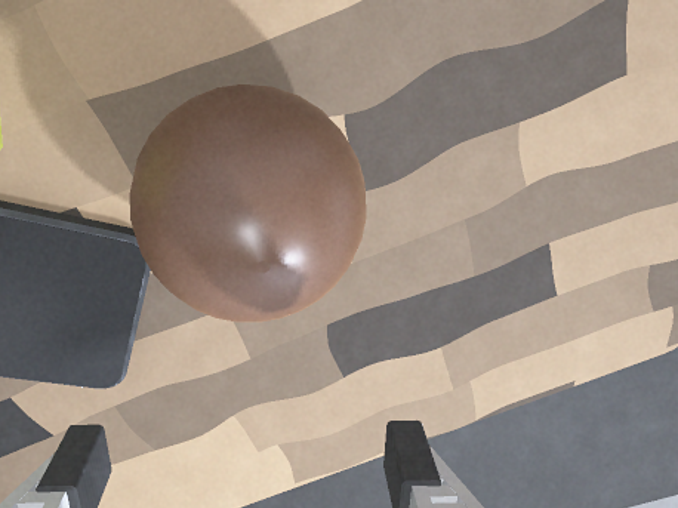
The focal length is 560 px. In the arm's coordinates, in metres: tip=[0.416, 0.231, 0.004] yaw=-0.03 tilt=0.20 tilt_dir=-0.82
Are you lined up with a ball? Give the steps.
Ball: pixel (247, 203)
Where the gripper would land: (232, 310)
Offset right in the image ≈ 0.005 m
Offset up in the image ≈ 0.047 m
Image right, in the arm's axes = (cos(yaw), sin(yaw)) = (cos(-0.03), sin(-0.03)) = (1.000, -0.030)
Image up, in the arm's axes = (-sin(yaw), cos(yaw)) = (0.030, 1.000)
Move = offset right × image right + offset up × image up = 0.005 × (1.000, -0.030) + 0.047 × (0.030, 1.000) = (0.006, 0.047) m
Goal = tip + move = (0.416, 0.231) + (0.006, 0.047) = (0.422, 0.278) m
Distance to move = √(0.006² + 0.047²) = 0.047 m
Lined up (within 0.02 m)? 0.047 ≥ 0.02, so no
